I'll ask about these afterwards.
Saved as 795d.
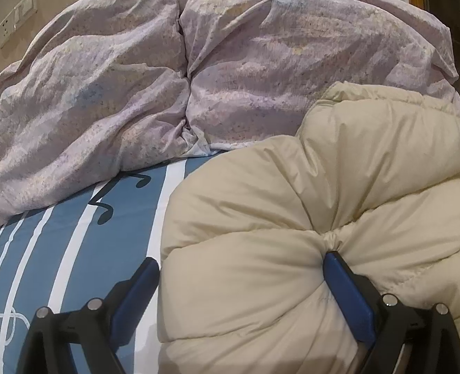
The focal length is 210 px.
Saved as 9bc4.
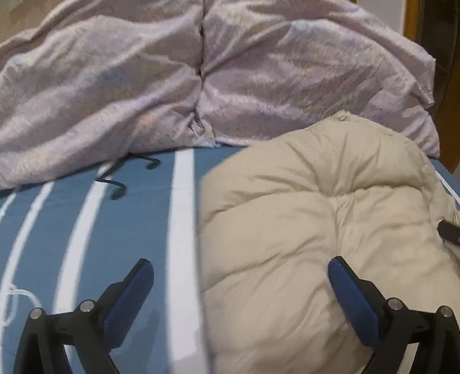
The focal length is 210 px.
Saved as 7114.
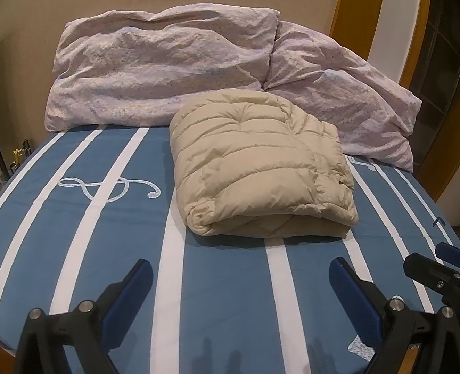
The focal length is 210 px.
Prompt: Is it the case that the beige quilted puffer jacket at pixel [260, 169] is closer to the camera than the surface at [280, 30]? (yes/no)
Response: yes

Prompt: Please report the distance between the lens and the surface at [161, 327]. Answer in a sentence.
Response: The surface at [161, 327] appears at a camera distance of 6.8 inches.

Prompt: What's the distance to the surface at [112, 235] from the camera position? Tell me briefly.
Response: The surface at [112, 235] sits 9.8 inches from the camera.

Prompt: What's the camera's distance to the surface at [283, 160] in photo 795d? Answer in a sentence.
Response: The surface at [283, 160] in photo 795d sits 4.3 inches from the camera.

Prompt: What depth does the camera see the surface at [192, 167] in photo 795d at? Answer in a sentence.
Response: Seen from the camera, the surface at [192, 167] in photo 795d lies at a depth of 11.0 inches.

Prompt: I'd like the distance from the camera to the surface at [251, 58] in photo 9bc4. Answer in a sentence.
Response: The distance between the lens and the surface at [251, 58] in photo 9bc4 is 11.1 inches.

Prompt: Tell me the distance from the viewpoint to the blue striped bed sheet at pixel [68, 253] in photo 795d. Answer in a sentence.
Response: The z-distance from the camera to the blue striped bed sheet at pixel [68, 253] in photo 795d is 7.8 inches.

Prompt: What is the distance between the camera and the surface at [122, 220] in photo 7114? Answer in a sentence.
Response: From where the picture was taken, the surface at [122, 220] in photo 7114 is about 10.6 inches away.

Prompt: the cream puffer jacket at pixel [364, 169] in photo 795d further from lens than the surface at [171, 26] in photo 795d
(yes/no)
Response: no

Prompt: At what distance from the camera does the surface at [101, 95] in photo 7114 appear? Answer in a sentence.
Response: In camera coordinates, the surface at [101, 95] in photo 7114 has a depth of 17.3 inches.

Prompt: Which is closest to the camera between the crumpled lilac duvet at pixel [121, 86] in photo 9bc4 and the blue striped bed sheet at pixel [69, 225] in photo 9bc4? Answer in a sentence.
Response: Between the blue striped bed sheet at pixel [69, 225] in photo 9bc4 and the crumpled lilac duvet at pixel [121, 86] in photo 9bc4, the nearer to the camera turns out to be the blue striped bed sheet.

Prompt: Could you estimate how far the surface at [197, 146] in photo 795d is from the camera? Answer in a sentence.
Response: From where the picture was taken, the surface at [197, 146] in photo 795d is about 11.7 inches away.

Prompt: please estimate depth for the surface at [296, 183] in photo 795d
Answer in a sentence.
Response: Looking through the camera, the surface at [296, 183] in photo 795d is about 4.1 inches away.

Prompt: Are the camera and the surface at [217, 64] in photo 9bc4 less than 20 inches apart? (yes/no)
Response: yes

